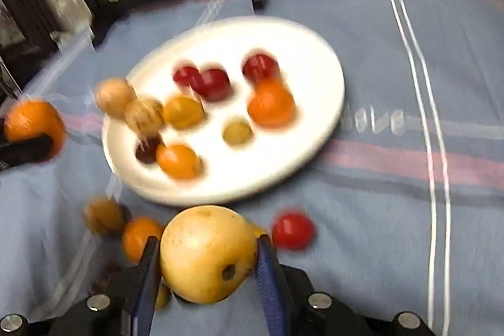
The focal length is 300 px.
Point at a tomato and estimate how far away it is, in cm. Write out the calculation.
Pixel: (292, 229)
Endpoints: (293, 210), (293, 250)
Apparent span = 250 - 210 = 40 px
Real span ≈ 2.8 cm
Depth = focal length × real span / apparent span = 300 × 2.8 / 40 = 21.0 cm
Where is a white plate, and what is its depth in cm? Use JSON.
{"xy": [234, 173], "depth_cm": 26.3}
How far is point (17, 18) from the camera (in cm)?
125.8
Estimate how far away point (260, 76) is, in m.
0.293
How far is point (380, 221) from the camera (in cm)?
19.8
